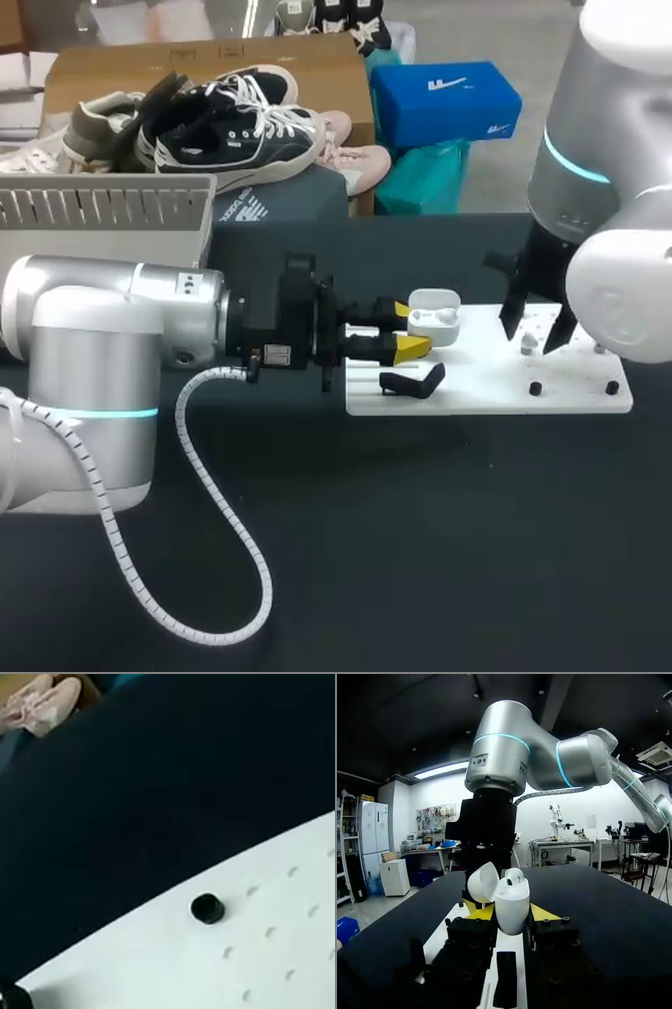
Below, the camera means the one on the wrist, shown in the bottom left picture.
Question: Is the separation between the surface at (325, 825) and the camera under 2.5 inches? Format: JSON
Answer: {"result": false}

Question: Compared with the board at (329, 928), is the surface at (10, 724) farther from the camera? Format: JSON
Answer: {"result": true}

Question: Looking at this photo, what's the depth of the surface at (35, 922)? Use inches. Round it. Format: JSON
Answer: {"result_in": 8}

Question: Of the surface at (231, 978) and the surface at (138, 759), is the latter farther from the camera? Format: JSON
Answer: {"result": true}

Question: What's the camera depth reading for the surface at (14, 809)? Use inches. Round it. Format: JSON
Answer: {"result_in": 10}

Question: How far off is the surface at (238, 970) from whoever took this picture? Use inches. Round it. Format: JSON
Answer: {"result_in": 5}

